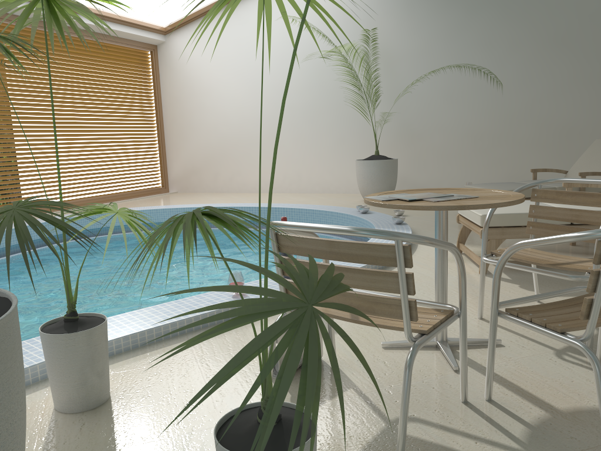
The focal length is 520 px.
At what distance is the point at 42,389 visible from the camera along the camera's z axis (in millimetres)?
2203

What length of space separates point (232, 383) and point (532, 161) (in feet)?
23.6

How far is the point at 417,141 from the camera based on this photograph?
8.71 meters

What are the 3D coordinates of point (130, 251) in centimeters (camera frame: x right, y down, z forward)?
(-208, 31, 636)

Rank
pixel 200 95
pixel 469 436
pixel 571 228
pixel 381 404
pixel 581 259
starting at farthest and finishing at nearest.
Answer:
pixel 200 95, pixel 571 228, pixel 581 259, pixel 381 404, pixel 469 436

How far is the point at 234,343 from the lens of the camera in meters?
2.62

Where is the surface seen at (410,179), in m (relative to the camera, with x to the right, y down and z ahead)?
(1.87, -0.78, 8.86)

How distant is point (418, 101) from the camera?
860cm

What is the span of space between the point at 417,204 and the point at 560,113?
267 inches

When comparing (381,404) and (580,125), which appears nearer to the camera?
(381,404)

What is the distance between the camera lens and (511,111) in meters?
8.03

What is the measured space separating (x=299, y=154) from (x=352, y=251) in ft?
26.7

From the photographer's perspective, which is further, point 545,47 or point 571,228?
point 545,47

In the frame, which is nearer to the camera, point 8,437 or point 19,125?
point 8,437

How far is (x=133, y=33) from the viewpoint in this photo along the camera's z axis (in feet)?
31.7

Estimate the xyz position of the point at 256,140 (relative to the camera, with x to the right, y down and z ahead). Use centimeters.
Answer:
(-85, -163, 1000)

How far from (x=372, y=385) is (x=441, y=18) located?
752cm

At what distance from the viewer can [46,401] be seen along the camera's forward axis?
6.87 feet

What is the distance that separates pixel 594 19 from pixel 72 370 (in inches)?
322

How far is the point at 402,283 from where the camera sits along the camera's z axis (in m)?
1.57

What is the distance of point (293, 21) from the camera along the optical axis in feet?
28.3

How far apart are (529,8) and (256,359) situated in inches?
293

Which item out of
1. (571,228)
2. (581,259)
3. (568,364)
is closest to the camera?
(568,364)
